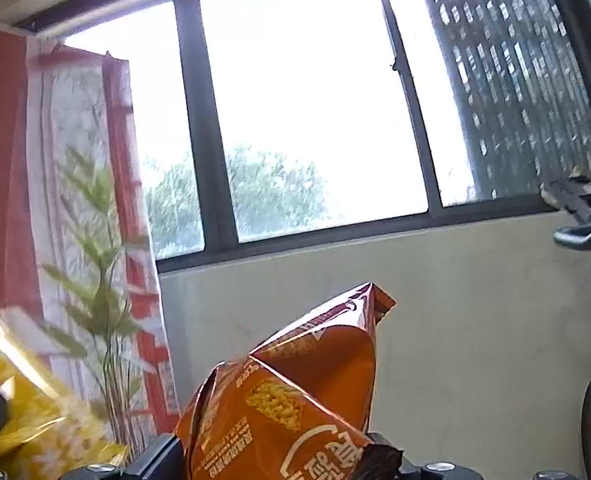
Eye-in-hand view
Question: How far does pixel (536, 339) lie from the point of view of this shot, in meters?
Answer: 1.452 meters

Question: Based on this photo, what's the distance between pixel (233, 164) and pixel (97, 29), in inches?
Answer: 35.6 inches

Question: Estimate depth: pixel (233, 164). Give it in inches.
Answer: 71.0 inches

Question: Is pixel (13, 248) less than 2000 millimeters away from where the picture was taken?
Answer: yep

